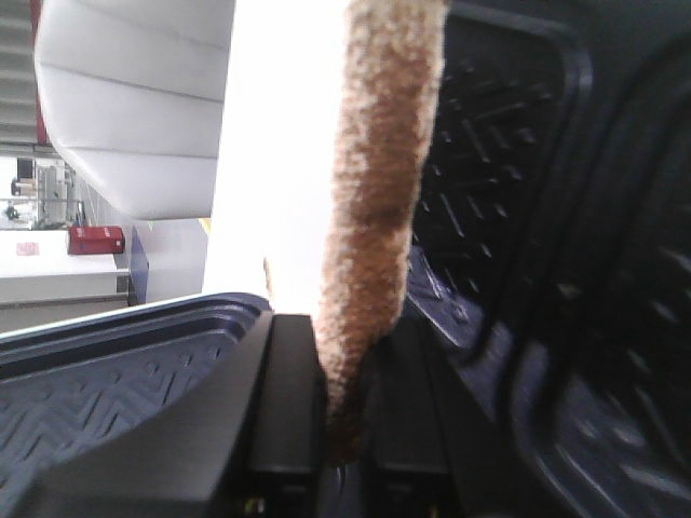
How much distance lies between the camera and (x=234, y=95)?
20.78 inches

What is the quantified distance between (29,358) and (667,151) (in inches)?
9.04

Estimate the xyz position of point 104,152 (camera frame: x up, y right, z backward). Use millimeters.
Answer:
(162, -476, -1048)

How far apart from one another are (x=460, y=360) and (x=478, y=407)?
0.091m

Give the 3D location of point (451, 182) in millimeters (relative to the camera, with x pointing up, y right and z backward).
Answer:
(18, 36, -180)

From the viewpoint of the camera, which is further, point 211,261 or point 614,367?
point 211,261

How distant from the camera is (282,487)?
74 millimetres

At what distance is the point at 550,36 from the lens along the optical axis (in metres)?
0.141

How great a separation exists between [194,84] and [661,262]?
106.2cm

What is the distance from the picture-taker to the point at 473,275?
17.0cm

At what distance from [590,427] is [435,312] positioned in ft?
0.207

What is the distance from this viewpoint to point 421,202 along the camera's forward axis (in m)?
0.195

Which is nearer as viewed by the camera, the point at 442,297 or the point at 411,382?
the point at 411,382

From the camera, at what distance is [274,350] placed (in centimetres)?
10.0

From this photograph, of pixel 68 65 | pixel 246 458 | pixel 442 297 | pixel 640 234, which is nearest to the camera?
pixel 246 458

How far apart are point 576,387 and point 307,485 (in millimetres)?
94

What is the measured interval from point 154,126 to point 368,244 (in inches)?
42.47

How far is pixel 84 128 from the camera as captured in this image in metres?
1.037

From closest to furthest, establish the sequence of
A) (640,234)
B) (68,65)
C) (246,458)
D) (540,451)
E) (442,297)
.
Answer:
(246,458)
(640,234)
(540,451)
(442,297)
(68,65)

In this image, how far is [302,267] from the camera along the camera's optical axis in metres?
0.157

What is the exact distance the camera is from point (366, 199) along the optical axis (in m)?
0.086

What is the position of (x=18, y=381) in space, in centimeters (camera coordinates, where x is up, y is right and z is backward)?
(-5.8, -12.9, -21.1)

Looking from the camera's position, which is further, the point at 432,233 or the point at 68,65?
the point at 68,65
